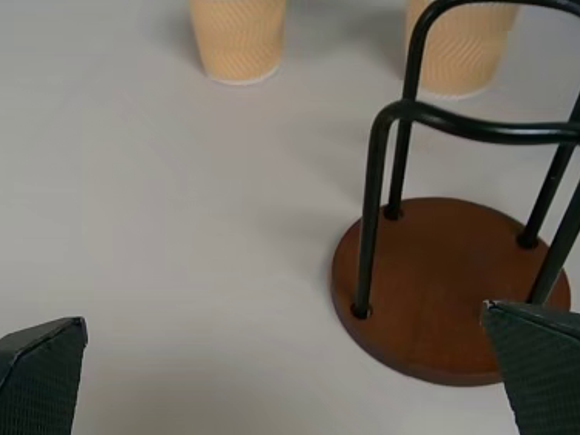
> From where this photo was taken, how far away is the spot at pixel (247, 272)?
11.5 inches.
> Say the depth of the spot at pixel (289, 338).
10.6 inches.
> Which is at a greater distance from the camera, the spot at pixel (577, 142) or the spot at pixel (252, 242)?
The spot at pixel (252, 242).
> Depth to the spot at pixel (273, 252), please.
11.8 inches.
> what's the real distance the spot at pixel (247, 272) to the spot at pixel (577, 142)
6.2 inches.
